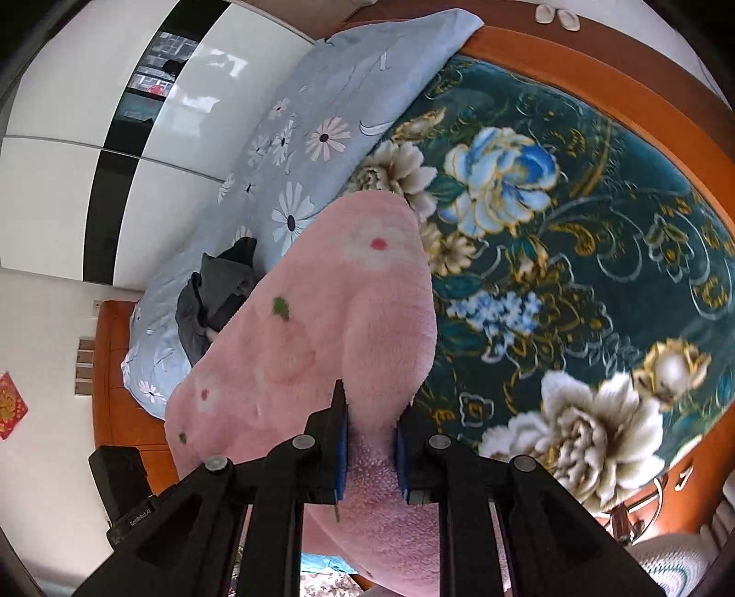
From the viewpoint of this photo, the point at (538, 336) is 12.1 inches away.
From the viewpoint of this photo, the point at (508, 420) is 12.3 inches away.
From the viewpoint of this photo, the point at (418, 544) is 3.5 inches away.
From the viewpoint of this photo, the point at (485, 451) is 12.7 inches away.
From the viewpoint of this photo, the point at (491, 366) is 13.5 inches away.
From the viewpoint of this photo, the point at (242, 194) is 36.4 inches away.
